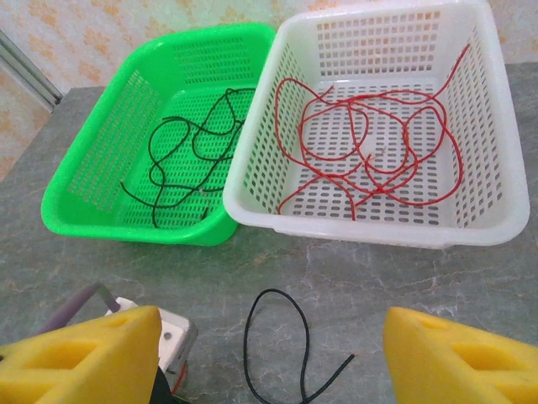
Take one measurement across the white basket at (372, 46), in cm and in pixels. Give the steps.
Real size ≈ 26.5 cm
Opposite edges: (244, 128), (515, 122)
Size in pixels = √((515 − 244)² + (128 − 122)²) = 271 px
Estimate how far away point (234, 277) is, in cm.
39.8
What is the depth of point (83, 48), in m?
0.632
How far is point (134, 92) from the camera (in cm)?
53.9
